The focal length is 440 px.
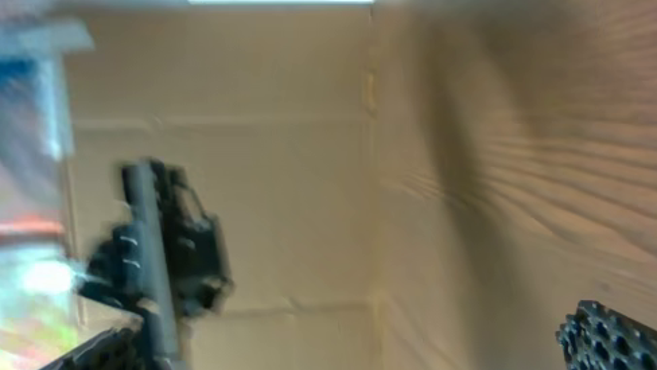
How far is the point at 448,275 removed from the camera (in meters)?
0.497

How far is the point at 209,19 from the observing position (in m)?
0.799

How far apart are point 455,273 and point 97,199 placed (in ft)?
2.169

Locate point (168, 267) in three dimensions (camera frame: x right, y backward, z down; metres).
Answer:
(-0.133, -0.365, 0.069)

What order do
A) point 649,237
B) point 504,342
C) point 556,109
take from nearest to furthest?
point 649,237 → point 556,109 → point 504,342

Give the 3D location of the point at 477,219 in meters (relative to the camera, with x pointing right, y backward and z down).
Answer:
(0.143, -0.417, 0.034)

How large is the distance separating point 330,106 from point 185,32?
0.296 metres

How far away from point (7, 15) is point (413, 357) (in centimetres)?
88.8

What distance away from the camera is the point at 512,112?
1.128ft

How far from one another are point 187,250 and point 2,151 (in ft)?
2.050

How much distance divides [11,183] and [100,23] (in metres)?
0.332

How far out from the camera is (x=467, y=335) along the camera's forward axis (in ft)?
1.487

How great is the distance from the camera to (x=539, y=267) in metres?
0.317

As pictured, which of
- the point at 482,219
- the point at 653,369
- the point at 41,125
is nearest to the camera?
the point at 653,369

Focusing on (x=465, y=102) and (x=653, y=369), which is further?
(x=465, y=102)

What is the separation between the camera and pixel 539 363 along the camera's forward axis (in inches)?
12.66

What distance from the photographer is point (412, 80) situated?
0.592 m

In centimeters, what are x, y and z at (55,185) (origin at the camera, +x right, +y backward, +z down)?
(-49.8, -79.9, 0.0)

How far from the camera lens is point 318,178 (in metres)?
0.854

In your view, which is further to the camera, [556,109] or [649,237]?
[556,109]

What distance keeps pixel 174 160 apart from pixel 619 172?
737mm

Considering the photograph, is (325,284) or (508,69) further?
(325,284)

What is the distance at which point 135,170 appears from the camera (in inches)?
16.14
